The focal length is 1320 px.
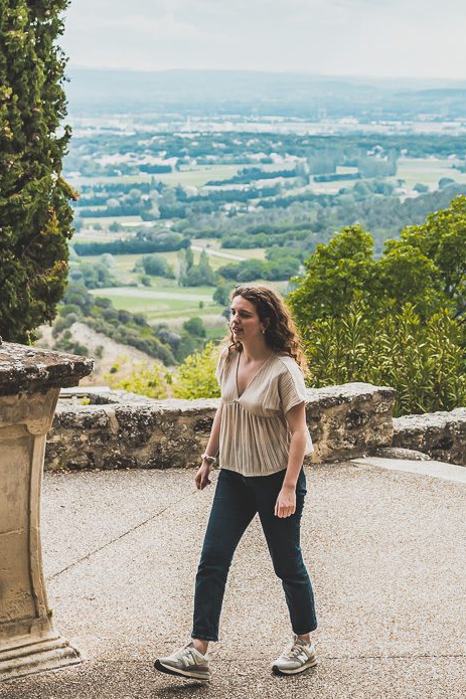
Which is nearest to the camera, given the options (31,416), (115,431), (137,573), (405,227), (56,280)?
(31,416)

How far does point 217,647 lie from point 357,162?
54.8 meters

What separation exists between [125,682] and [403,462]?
5140mm

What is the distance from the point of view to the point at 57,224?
13304 millimetres

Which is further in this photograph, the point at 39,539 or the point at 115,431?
the point at 115,431

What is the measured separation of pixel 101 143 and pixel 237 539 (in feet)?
163

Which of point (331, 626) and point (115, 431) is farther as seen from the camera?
point (115, 431)

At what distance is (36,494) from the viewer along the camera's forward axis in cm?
559

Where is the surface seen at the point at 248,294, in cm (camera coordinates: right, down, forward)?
(6, -23, 558)

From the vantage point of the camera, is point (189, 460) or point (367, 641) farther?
point (189, 460)

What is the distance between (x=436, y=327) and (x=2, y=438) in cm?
1076

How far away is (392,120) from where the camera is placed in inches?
2741

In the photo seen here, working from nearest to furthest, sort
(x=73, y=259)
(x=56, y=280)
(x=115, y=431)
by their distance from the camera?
1. (x=115, y=431)
2. (x=56, y=280)
3. (x=73, y=259)

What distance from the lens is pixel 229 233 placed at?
4621 cm

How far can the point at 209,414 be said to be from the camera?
9.90m

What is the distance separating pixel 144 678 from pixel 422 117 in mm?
69186

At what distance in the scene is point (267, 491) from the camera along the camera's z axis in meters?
5.63

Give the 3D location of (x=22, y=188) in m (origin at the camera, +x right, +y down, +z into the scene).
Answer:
(-2.07, -1.58, 12.89)

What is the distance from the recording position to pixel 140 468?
32.2 feet

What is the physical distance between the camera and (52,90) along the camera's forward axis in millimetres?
13130

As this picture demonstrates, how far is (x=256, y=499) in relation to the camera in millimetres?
5671

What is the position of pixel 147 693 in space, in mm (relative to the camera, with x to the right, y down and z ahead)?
(-342, 1368, 5382)

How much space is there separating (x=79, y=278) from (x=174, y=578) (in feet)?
109
